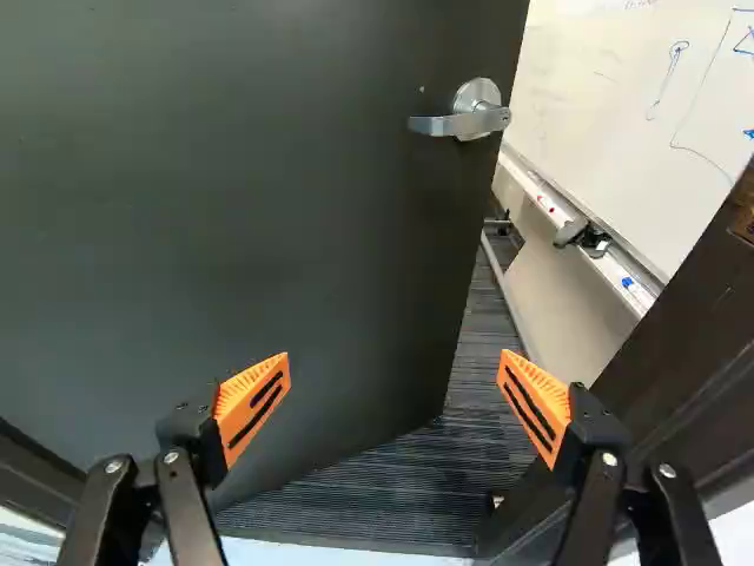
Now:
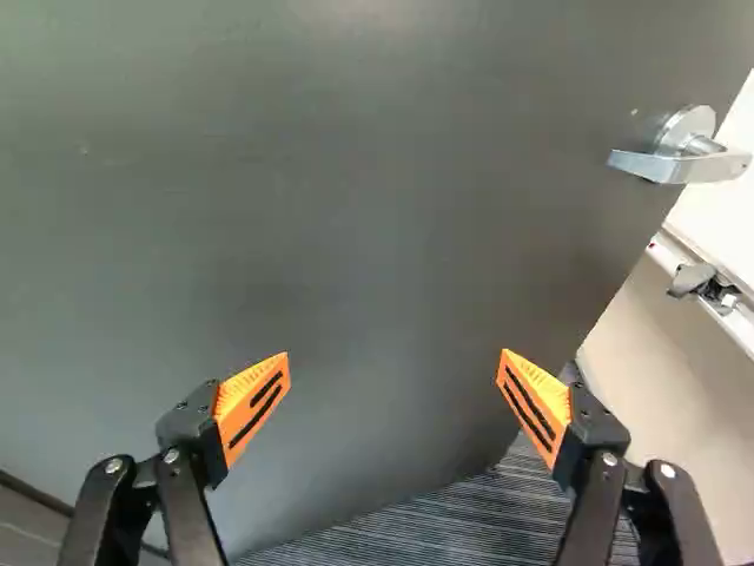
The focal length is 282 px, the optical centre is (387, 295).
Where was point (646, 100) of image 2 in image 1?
[427, 78]
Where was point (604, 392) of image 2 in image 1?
[539, 347]
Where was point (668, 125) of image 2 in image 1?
[458, 93]
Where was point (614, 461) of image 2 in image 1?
on the gripper
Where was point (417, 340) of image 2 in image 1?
[308, 280]
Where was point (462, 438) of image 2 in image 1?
[392, 384]
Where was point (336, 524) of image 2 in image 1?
[297, 479]
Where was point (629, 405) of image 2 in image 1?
[556, 354]
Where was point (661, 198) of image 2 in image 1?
[481, 154]
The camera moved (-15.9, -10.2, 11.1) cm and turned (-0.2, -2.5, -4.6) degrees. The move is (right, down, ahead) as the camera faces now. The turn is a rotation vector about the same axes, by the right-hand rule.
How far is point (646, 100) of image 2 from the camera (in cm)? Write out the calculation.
In image 1: (427, 78)
Lens distortion: small
With the camera's turn undone = (427, 78) rotated by (0.2, 2.5, 4.6) degrees = (457, 79)
Shift in x = 457 - 646 = -189 px
Pixels from centre = 457 - 387 = 70 px
Depth = (focal length · move right - pixels from centre · move ahead) / shift = (282 · (-15.9) - 70 · 11.1) / (-189) = (-4483.8 - 777) / (-189) = -5260.8 / (-189) = 27.8 cm
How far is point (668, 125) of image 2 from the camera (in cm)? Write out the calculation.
In image 1: (458, 93)
Lens distortion: too large to triangulate
Depth ≈ 29.3 cm
